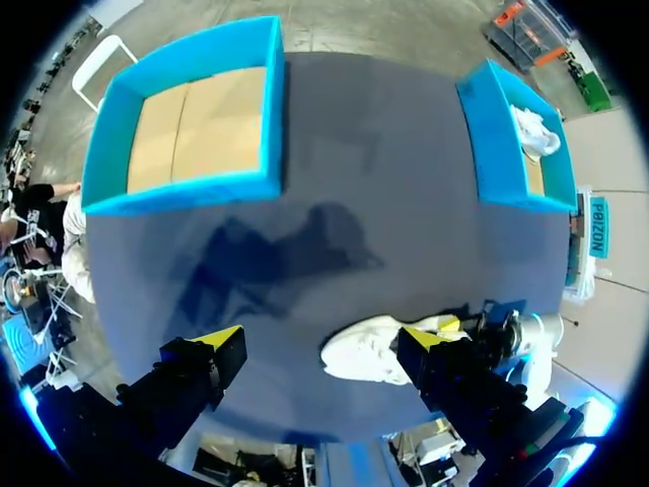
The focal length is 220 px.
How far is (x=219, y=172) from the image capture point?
32.7 centimetres

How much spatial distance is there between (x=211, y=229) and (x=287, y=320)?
210 mm

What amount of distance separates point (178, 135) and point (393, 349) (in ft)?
1.837

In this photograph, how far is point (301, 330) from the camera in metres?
0.370

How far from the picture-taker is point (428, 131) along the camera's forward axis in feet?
1.130

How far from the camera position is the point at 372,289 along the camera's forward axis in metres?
0.370

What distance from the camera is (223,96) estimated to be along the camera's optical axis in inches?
12.13

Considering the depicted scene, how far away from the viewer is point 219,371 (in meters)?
0.074

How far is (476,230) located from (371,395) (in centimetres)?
43.2

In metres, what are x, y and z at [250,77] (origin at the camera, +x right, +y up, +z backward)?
(-0.142, 0.338, -0.306)

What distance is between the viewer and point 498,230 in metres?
0.379

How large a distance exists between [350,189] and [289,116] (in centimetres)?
17.3

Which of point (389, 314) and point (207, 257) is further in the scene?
point (389, 314)

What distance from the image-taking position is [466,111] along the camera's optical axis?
0.332 meters

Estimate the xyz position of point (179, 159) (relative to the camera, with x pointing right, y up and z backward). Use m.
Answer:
(-0.272, 0.169, -0.317)

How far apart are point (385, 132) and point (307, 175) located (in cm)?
16.7

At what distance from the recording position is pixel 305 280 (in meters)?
0.360

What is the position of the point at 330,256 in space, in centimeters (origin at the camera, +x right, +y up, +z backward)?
(1.2, -1.3, -35.9)

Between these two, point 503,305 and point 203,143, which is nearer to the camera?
point 203,143

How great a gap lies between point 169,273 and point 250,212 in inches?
8.28

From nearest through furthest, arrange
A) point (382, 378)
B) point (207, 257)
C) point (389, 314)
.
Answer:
1. point (382, 378)
2. point (207, 257)
3. point (389, 314)

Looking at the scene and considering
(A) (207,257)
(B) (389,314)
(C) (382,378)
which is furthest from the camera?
(B) (389,314)

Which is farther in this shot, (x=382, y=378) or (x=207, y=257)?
(x=207, y=257)
